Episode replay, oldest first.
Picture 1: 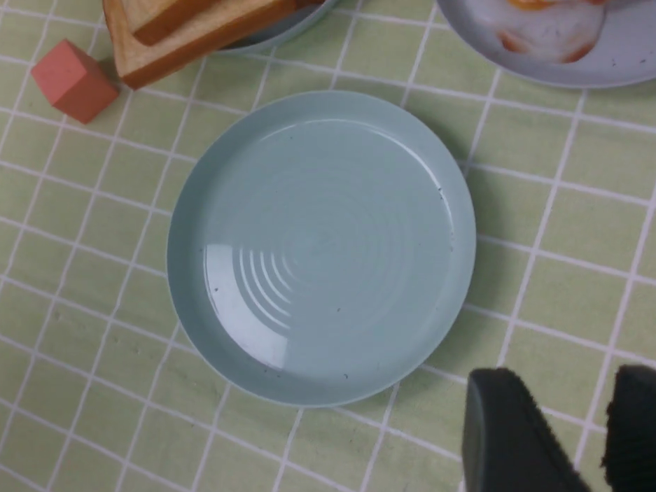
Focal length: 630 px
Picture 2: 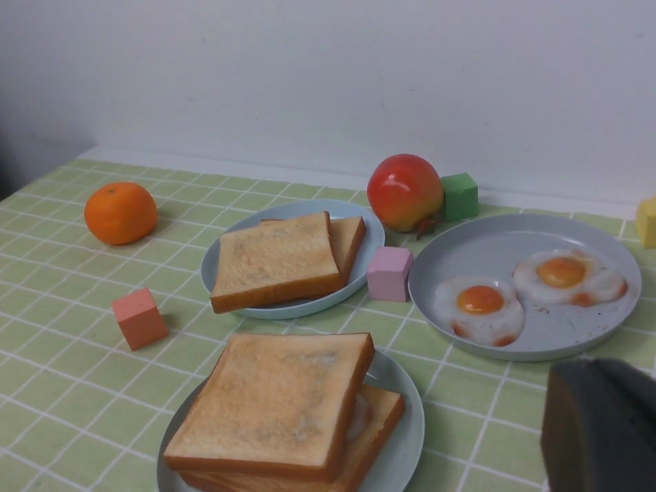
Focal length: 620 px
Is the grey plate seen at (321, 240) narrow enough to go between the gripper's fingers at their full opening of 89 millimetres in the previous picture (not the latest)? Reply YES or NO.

NO

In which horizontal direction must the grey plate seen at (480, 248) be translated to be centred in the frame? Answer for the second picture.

left

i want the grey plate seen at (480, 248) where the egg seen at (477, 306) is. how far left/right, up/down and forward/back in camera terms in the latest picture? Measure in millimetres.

left by 19 millimetres, down by 49 millimetres and back by 74 millimetres

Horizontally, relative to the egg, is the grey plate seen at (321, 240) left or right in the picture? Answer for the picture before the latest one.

left

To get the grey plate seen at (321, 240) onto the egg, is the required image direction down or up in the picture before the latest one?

up

